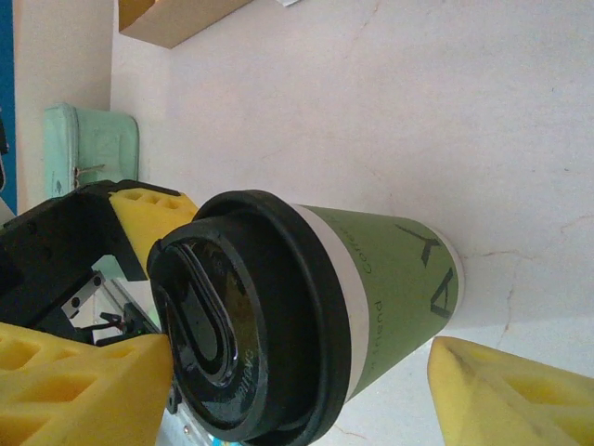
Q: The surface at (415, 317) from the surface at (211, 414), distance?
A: I get 0.079 m.
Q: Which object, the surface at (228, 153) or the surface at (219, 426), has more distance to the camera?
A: The surface at (228, 153), I'd say.
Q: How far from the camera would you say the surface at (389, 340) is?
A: About 0.122 m.
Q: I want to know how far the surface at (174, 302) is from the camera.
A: The camera is 0.127 m from the surface at (174, 302).
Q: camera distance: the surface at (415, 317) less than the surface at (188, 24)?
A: yes
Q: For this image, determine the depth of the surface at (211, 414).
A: Close to 0.116 m.
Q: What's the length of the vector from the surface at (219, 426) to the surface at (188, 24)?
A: It comes to 0.367 m.
